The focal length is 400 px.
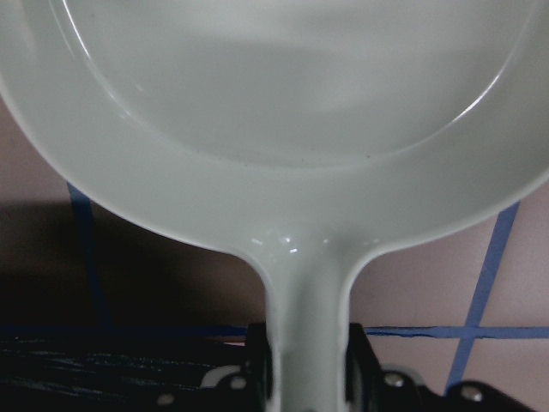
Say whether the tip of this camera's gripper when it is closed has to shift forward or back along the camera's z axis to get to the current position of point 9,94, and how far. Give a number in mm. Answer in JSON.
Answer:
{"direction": "back", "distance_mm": 31}

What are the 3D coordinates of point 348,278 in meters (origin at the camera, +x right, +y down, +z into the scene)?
(0.027, 0.027, 0.149)

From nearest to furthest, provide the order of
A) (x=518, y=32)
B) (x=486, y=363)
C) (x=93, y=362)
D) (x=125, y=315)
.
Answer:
(x=518, y=32)
(x=93, y=362)
(x=125, y=315)
(x=486, y=363)

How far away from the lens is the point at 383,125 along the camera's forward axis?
0.190 metres

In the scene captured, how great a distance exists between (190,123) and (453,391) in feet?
0.491

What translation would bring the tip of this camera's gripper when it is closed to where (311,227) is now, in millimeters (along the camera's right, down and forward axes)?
(3, -49, 5)

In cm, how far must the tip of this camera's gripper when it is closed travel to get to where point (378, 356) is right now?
13.1

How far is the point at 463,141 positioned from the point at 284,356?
0.404 feet

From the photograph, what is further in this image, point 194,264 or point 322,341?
point 194,264

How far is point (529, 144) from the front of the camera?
15.6cm

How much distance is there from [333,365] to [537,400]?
9.71 inches

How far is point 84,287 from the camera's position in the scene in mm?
243

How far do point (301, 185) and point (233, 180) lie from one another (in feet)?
0.103

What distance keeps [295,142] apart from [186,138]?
5.2cm

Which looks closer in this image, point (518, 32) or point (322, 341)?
point (322, 341)

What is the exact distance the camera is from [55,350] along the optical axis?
0.237m

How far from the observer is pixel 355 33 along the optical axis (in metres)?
0.179

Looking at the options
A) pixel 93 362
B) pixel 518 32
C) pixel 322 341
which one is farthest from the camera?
pixel 93 362

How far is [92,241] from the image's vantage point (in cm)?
22.9

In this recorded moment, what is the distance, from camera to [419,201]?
0.164 meters

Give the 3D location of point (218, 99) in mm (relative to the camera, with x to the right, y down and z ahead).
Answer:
(-27, -50, 187)

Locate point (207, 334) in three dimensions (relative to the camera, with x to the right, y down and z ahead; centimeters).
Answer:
(-4.5, 8.4, 26.0)

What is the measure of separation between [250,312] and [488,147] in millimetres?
164

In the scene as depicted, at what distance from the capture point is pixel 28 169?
0.210 m

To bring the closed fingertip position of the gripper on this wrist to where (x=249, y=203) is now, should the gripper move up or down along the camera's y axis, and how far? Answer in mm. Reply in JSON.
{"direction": "up", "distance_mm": 59}

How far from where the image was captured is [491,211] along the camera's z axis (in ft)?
0.470

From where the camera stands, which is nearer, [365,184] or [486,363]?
[365,184]
